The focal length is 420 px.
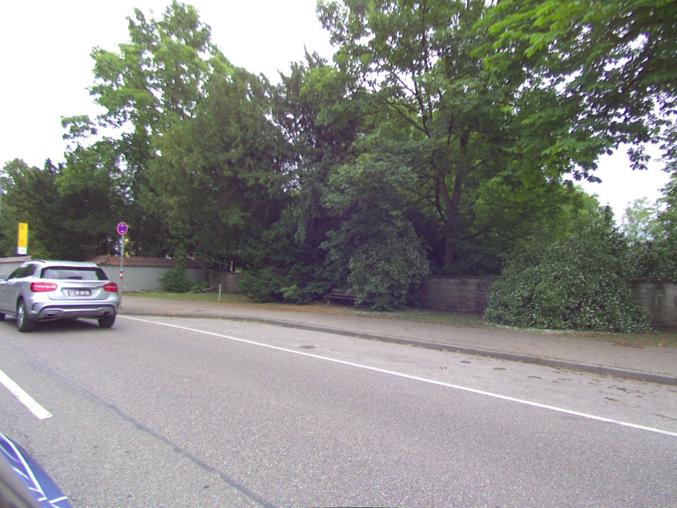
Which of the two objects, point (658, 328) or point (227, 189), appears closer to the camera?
point (658, 328)

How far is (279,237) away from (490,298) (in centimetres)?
912

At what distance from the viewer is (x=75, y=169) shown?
2304 centimetres

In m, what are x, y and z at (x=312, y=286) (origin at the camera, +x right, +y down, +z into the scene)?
(-1.05, 1.32, 17.59)

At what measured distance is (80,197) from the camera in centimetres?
2386

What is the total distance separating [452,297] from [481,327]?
4.40 meters

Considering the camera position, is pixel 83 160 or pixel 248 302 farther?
pixel 83 160

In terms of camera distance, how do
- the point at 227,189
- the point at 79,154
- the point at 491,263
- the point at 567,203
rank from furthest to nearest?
the point at 79,154 → the point at 227,189 → the point at 567,203 → the point at 491,263

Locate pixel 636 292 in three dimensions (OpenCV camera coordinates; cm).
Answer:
(815, 103, 1119)

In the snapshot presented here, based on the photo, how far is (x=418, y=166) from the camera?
11400 mm

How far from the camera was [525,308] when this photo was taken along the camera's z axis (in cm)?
1109

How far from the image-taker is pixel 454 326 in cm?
1140

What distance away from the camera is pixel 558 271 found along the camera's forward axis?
34.9 ft

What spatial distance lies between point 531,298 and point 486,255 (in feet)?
14.8

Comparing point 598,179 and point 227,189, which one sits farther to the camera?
point 227,189

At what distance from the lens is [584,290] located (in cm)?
1026

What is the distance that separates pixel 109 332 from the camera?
9.56m

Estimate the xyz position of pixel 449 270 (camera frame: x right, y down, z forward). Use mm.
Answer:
(4137, 592, 15411)

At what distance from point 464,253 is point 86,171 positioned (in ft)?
68.1

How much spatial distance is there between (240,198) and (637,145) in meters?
14.6

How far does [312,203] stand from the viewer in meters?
14.6

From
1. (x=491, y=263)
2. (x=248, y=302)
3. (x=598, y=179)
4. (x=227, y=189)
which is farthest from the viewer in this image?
(x=227, y=189)

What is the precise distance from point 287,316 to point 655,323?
10616 millimetres
